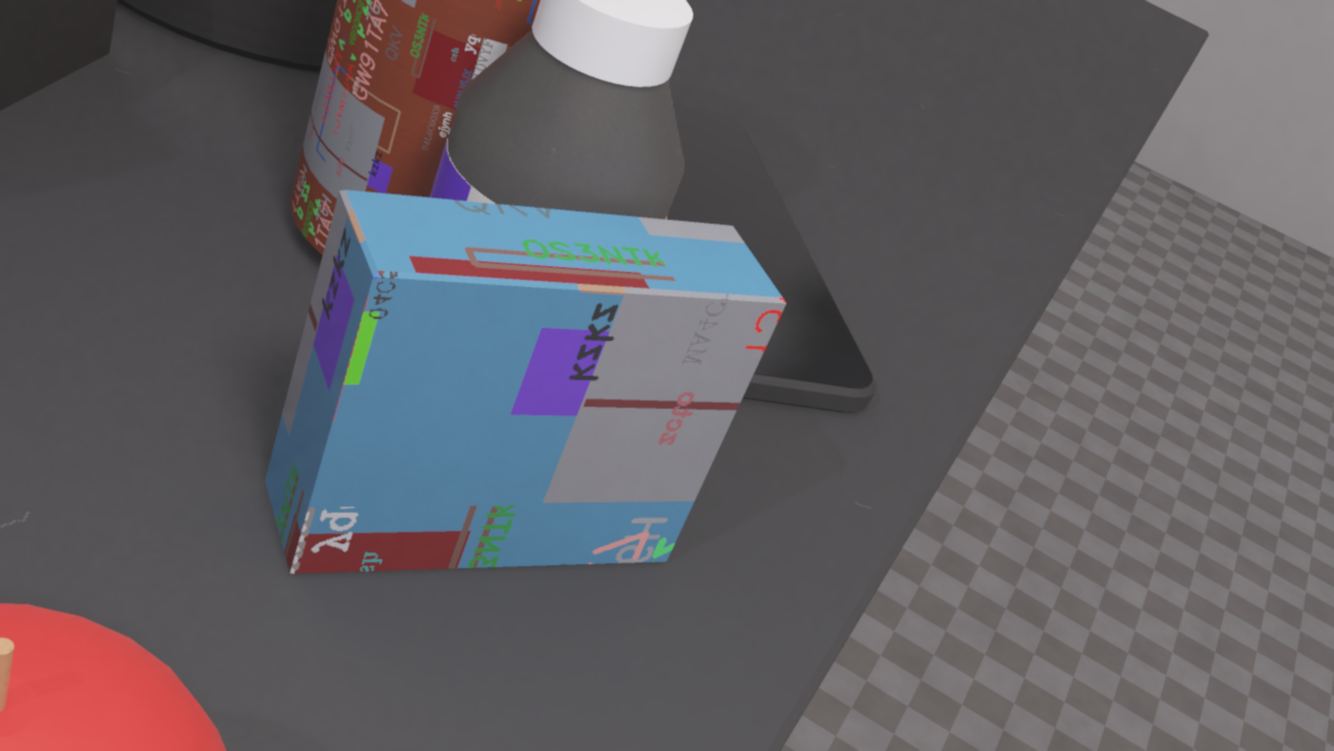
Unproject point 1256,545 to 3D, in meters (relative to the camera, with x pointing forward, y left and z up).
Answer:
(2.150, -0.825, -0.238)

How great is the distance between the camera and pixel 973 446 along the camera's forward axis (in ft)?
6.904

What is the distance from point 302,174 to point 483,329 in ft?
0.418

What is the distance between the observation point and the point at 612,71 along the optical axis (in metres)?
0.302

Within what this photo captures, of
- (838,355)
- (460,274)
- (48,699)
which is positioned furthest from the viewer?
(838,355)

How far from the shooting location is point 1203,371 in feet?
8.342

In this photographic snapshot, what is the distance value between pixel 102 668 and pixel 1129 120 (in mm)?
595

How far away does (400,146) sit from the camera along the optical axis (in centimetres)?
35.6

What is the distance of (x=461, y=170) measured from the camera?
31.6cm

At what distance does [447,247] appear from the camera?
0.897 ft

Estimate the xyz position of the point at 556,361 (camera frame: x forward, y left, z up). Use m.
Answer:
(0.288, 0.021, 0.003)

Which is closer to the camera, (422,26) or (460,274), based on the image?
(460,274)

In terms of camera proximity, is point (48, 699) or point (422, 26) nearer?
point (48, 699)

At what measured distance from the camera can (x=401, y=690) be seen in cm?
28.5

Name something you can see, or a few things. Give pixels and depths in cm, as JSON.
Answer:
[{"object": "box", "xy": [510, 385], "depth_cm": 28.7}]

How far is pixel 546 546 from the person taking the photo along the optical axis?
0.321m

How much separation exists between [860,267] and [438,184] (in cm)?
19.5
